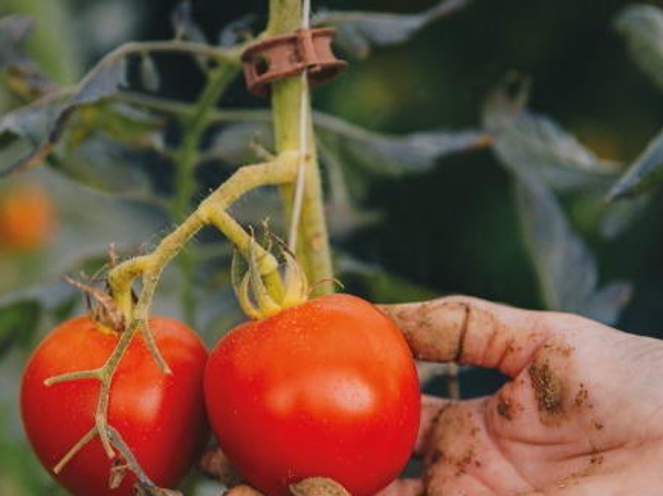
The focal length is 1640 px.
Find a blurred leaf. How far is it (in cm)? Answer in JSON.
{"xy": [49, 125], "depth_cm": 58.3}
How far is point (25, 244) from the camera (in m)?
1.036
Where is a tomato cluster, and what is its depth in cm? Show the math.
Pixel: (242, 394)
Endpoints: (22, 409), (419, 394)
Span in pixels = sqrt((419 - 22)^2 + (409 - 394)^2) = 397 px
Actual span: about 13.2 cm
Distance from the camera = focal length * actual span / span in pixels = 1640 * 13.2 / 397 = 54.5 cm
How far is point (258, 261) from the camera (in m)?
0.551
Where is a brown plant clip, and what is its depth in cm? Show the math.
Pixel: (291, 58)
Endpoints: (243, 69), (332, 51)
Span in pixels = sqrt((332 - 243)^2 + (69 - 51)^2) = 91 px
Actual span: about 3.1 cm
Distance from the camera = focal length * actual span / span in pixels = 1640 * 3.1 / 91 = 55.9 cm
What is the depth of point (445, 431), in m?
0.629
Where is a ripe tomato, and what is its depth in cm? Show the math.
Pixel: (315, 397)
Endpoints: (206, 402), (419, 392)
Span in pixels = sqrt((419 - 206)^2 + (402 - 392)^2) = 213 px
Actual span: about 7.0 cm
Distance from the camera = focal length * actual span / span in pixels = 1640 * 7.0 / 213 = 53.9 cm
